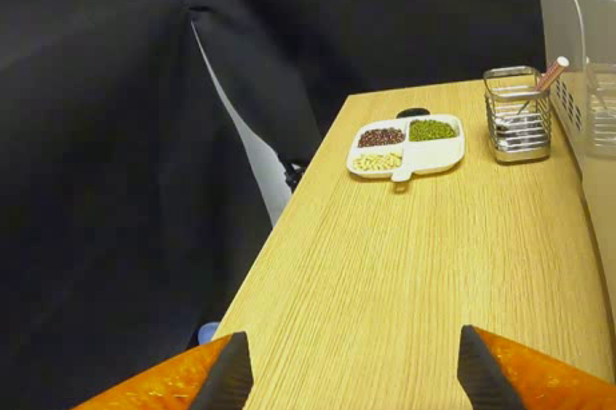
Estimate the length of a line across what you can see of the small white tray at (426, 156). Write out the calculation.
Actual span ≈ 17.1 cm
Edges: (347, 157), (464, 141)
Span in the image = √((464 - 347)² + (157 - 141)²) = 118 px
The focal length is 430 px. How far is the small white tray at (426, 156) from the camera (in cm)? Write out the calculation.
Depth = focal length × actual span / span in the image = 430 × 17.1 / 118 = 62.3 cm
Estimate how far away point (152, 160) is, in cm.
78.7
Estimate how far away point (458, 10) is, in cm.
78.4
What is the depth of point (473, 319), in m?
0.33
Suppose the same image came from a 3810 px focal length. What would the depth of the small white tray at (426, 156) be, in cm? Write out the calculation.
Depth = focal length × actual span / span in the image = 3810 × 17.1 / 118 = 552.1 cm
